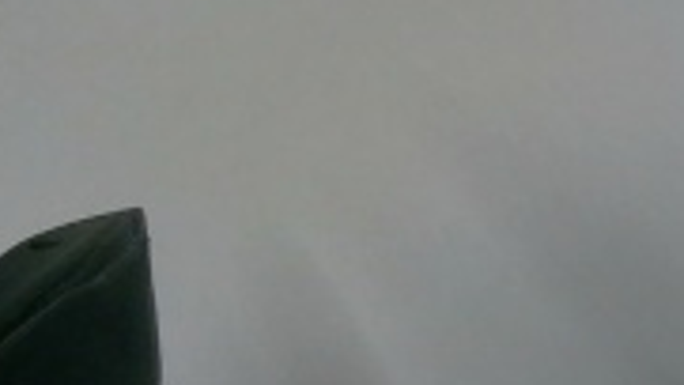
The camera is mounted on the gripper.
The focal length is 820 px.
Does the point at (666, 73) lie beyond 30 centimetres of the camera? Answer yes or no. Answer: no
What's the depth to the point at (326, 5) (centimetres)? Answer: It's 19.9 centimetres away.
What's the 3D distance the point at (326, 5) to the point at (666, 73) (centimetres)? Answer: ~8.1 centimetres
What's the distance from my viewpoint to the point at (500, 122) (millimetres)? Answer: 167 millimetres or so.
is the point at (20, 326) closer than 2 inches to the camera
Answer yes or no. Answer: no
